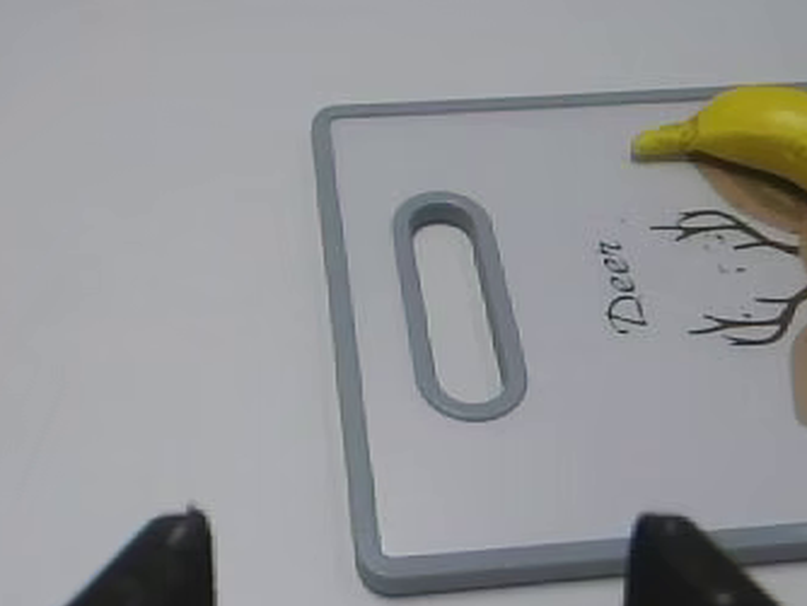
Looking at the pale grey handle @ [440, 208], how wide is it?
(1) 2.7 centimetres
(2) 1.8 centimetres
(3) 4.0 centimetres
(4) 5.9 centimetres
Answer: (3) 4.0 centimetres
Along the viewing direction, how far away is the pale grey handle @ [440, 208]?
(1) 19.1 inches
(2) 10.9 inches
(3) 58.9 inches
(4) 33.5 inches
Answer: (1) 19.1 inches
